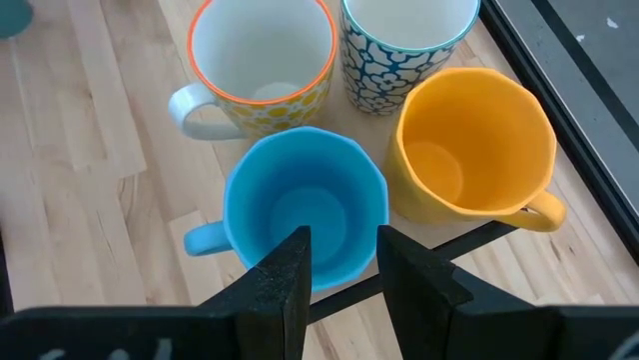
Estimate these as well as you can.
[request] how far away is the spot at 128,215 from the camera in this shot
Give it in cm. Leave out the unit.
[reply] 41.6
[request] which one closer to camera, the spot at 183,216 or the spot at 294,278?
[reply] spot at 294,278
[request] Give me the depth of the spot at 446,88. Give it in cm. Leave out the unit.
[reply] 20.2
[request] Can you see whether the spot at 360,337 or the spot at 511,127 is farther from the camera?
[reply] spot at 360,337
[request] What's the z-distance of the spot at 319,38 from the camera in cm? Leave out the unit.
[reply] 20.0
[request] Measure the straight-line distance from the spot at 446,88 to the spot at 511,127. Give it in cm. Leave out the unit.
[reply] 4.8
